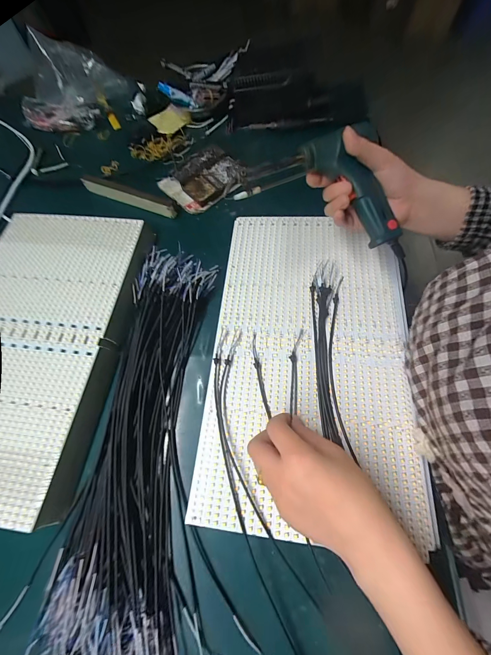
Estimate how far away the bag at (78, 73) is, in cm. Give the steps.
Edges: (22, 99), (130, 99)
Actual size ~ 23.9 cm
Apparent size = 130 - 22 = 108 px
Focal length ~ 270 px
Distance = focal length * actual size / apparent size = 270 * 23.9 / 108 = 59.8 cm
